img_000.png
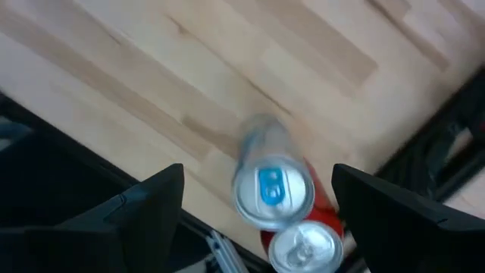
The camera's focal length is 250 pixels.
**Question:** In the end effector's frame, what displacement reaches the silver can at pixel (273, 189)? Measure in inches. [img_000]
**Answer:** Right: 0.4 inches, down: 1.2 inches and forward: 1.5 inches

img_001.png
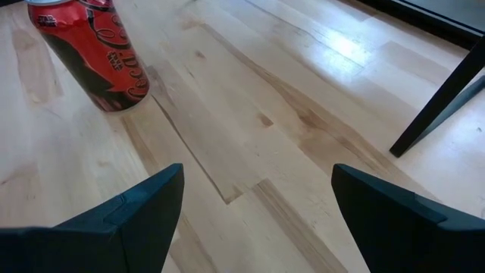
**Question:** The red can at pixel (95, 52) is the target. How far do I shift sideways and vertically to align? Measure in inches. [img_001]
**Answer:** Left: 5.5 inches and up: 1.9 inches

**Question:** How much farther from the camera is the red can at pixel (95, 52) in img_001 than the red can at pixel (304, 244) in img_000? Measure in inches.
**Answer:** 1.5 inches

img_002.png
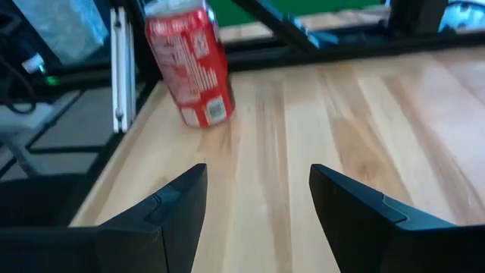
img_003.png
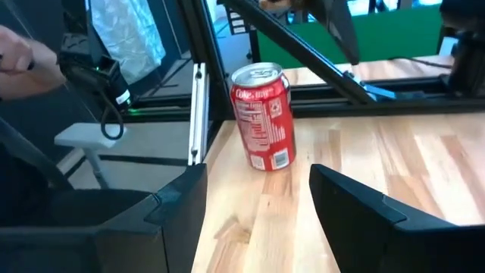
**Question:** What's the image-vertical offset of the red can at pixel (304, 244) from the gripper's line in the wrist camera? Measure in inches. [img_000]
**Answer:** Down: 3.2 inches

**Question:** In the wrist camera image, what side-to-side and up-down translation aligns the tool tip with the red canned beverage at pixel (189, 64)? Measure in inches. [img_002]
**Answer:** Left: 2.2 inches and up: 1.5 inches

